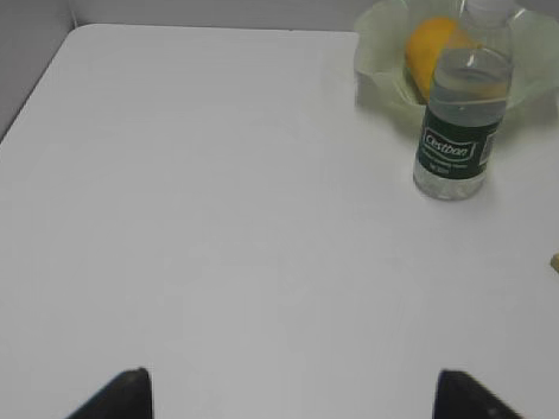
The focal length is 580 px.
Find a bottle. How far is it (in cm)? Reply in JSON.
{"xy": [465, 107], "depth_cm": 43.0}
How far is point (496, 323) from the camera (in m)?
0.411
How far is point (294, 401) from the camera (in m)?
0.373
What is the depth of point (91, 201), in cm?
49.9
